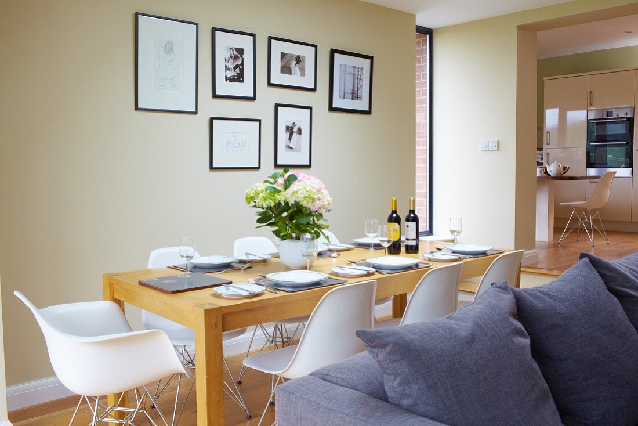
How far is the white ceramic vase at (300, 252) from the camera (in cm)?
274.6
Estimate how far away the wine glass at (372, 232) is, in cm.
297.5
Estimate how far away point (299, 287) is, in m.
2.416
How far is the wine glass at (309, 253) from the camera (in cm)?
271.5
